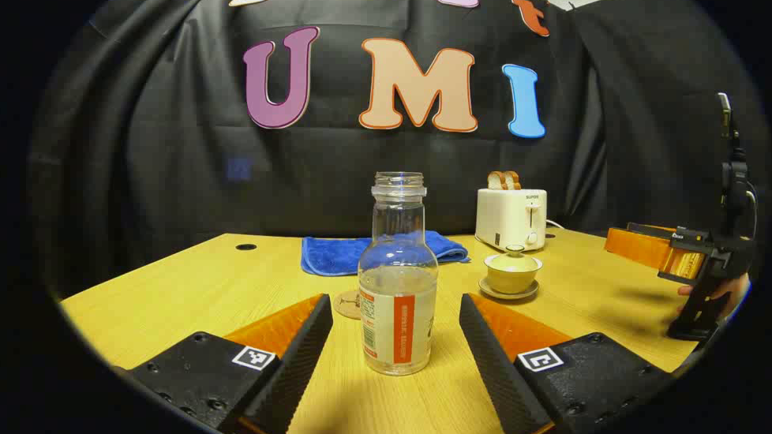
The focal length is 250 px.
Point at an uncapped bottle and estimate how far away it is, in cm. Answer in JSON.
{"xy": [397, 278], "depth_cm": 16.6}
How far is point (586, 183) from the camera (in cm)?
79.0
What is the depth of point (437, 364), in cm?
19.2
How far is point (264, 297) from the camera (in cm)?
31.1
